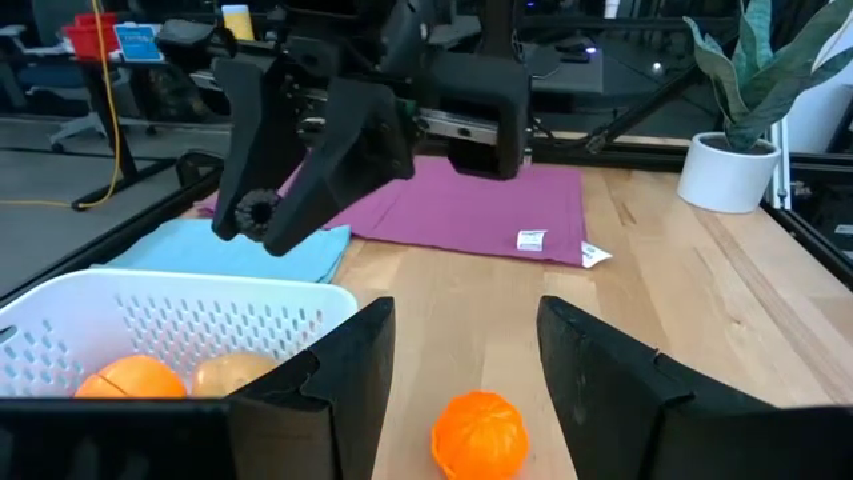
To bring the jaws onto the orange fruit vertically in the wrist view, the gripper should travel 118 millimetres down.
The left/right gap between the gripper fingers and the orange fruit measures 17 millimetres right.
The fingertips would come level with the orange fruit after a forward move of 85 millimetres.
